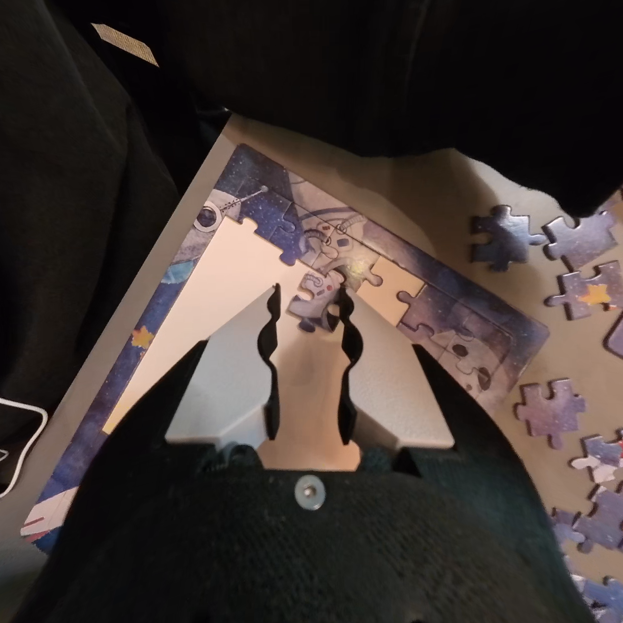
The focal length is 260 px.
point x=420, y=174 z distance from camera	6.0 inches
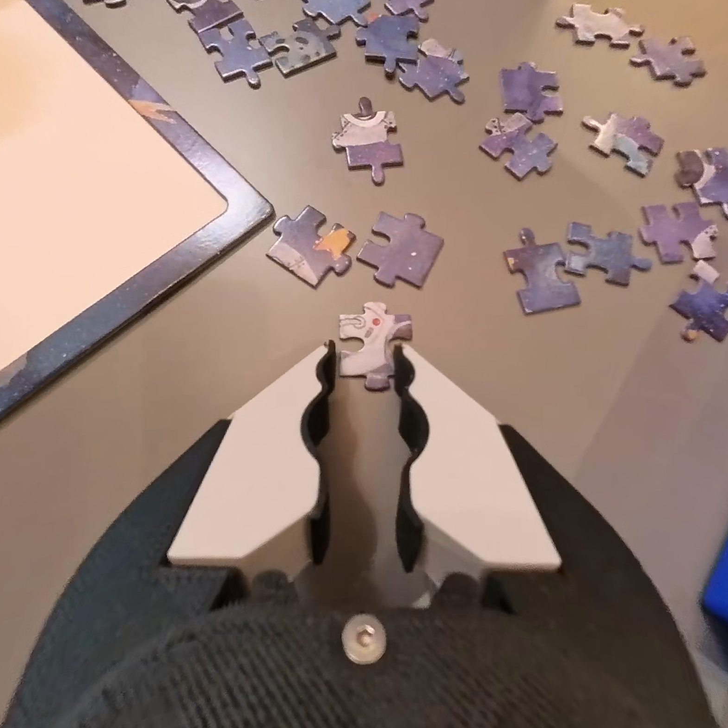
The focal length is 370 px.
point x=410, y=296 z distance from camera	6.5 inches
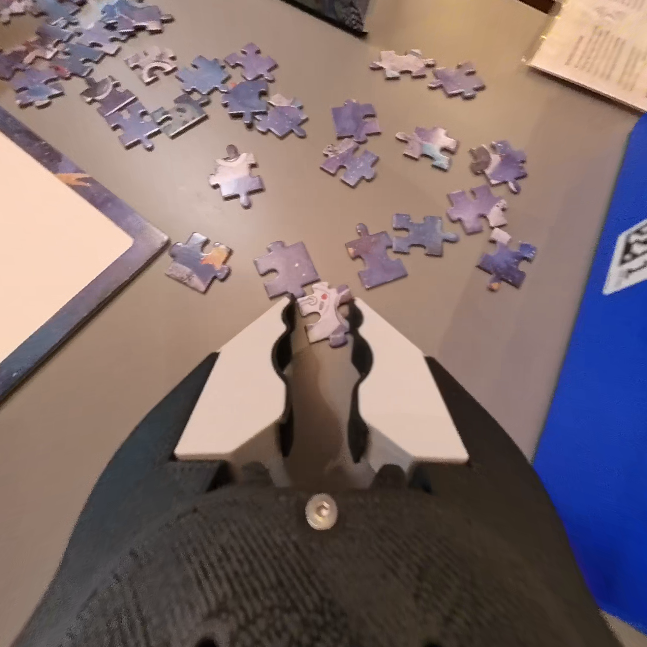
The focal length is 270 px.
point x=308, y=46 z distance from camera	8.3 inches
